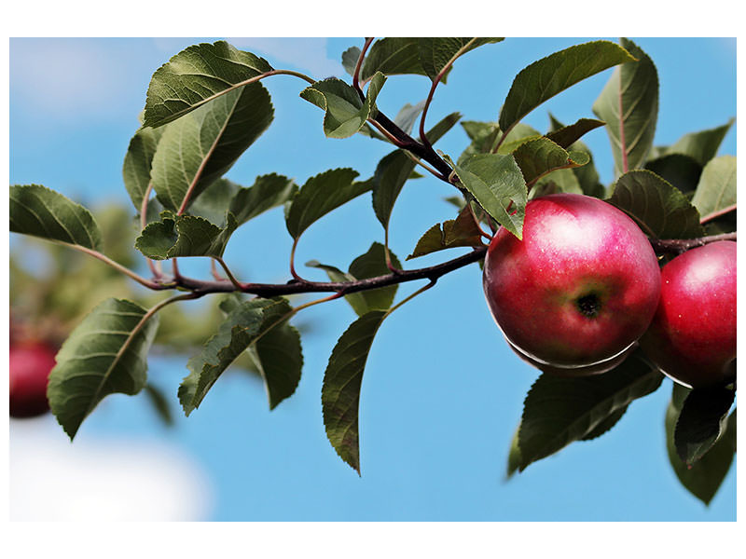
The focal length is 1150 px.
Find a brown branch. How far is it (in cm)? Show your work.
Location: (328, 286)
Endpoints: (169, 286), (482, 255)
Span in the image = √((482 - 169)² + (286 - 255)²) = 315 px
Actual span ≈ 14.9 cm
Distance = focal length × actual span / span in the image = 1150 × 14.9 / 315 = 54.4 cm
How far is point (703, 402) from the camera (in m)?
0.518
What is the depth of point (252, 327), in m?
0.539
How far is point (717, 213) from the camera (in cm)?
59.1
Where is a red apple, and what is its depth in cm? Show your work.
Location: (573, 281)
Endpoints: (485, 287), (658, 276)
Span in the image = √((658 - 485)² + (287 - 276)²) = 173 px
Actual span ≈ 7.3 cm
Distance = focal length × actual span / span in the image = 1150 × 7.3 / 173 = 48.5 cm
